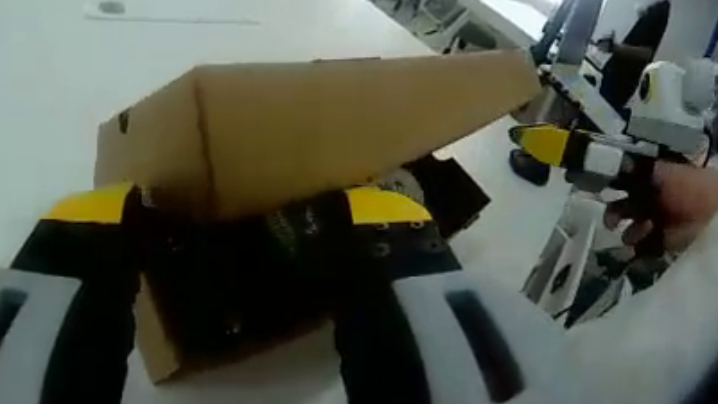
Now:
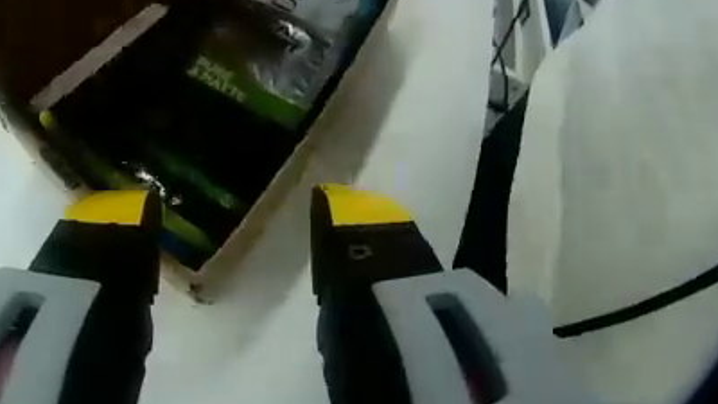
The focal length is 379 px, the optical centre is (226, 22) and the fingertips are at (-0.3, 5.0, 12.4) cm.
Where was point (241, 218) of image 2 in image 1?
[239, 344]
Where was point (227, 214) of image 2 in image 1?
[230, 337]
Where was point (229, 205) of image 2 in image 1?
[236, 332]
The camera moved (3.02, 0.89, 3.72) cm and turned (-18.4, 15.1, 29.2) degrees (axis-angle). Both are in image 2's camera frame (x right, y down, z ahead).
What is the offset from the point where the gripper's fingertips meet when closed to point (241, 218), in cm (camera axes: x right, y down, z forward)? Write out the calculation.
In image 1: (239, 344)
Lens distortion: too large to triangulate
Estimated depth ~ 15.9 cm
Right of the camera ~ 0.7 cm
Down from the camera ~ 9.0 cm
Offset = (right, down, depth) - fingertips = (0.7, 9.0, 15.9) - (-0.3, 5.0, 12.4) = (1.0, 4.0, 3.5) cm
Would the fingertips close on that exact spot? no
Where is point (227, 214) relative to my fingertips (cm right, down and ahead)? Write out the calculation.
In image 1: (230, 337)
Lens distortion: too large to triangulate
Estimated depth ~ 16.1 cm
Right of the camera ~ 0.0 cm
Down from the camera ~ 8.9 cm
Offset = (right, down, depth) - fingertips = (0.0, 8.9, 16.1) - (-0.3, 5.0, 12.4) = (0.3, 3.9, 3.7) cm
Would the fingertips close on that exact spot? no
